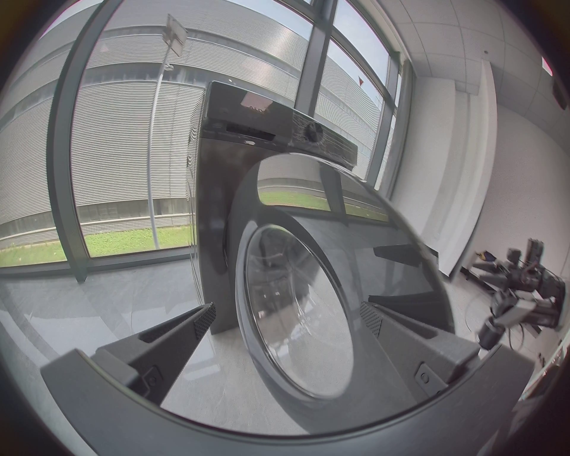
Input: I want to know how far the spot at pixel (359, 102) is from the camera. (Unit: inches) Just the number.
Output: 49.4
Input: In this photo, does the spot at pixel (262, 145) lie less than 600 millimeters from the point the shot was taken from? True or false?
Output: True.
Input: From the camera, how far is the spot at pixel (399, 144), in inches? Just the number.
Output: 67.9
